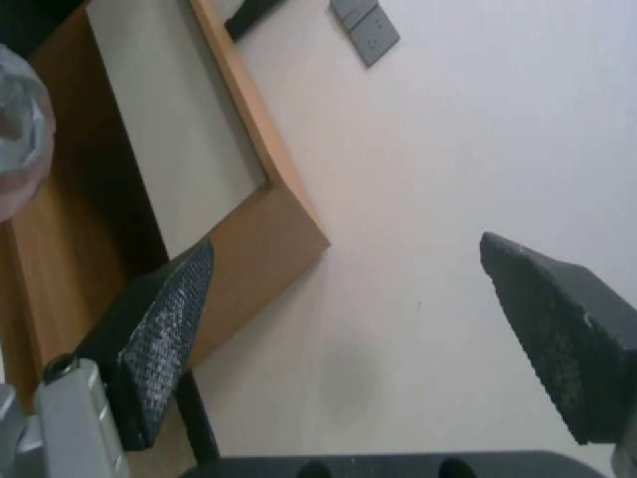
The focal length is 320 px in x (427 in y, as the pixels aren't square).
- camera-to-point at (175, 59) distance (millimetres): 451
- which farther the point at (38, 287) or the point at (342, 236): point at (342, 236)
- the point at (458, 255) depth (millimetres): 644
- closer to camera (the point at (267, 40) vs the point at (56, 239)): point at (56, 239)
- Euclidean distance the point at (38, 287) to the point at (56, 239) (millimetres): 88
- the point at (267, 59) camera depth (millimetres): 805
